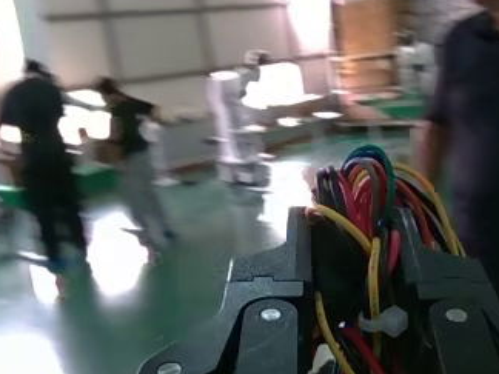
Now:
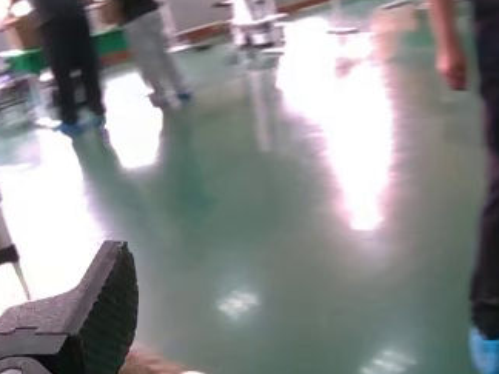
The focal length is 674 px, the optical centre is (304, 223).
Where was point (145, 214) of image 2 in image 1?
[119, 358]
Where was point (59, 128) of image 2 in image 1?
[41, 262]
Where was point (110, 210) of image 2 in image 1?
[86, 353]
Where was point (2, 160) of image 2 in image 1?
out of view
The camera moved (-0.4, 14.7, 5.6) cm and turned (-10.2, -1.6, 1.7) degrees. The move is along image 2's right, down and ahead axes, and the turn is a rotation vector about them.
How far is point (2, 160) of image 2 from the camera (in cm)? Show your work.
Match in image 1: out of view, so can't triangulate
Depth ≈ 458.7 cm
